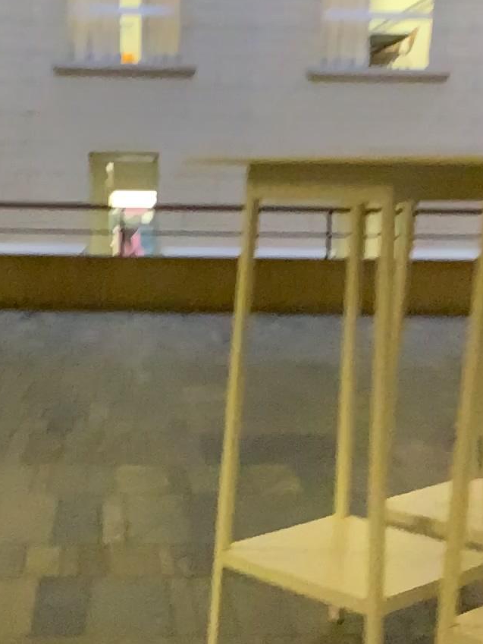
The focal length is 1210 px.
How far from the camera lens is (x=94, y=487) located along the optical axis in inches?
171

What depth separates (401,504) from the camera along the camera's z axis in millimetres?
2992

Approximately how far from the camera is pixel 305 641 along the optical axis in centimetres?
301

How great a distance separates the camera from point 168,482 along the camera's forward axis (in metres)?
4.46

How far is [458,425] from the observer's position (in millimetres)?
2358

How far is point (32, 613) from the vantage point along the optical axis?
3.13 metres
